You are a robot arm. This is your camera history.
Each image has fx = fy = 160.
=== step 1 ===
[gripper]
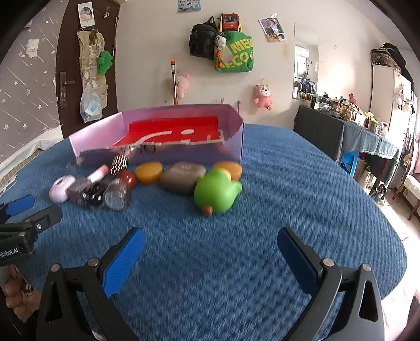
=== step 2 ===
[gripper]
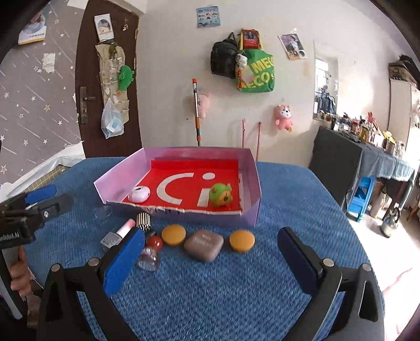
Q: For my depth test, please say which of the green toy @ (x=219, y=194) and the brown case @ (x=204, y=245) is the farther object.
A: the green toy
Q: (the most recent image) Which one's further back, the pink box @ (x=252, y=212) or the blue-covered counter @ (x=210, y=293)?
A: the pink box
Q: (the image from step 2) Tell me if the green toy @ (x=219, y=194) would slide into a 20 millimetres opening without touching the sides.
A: no
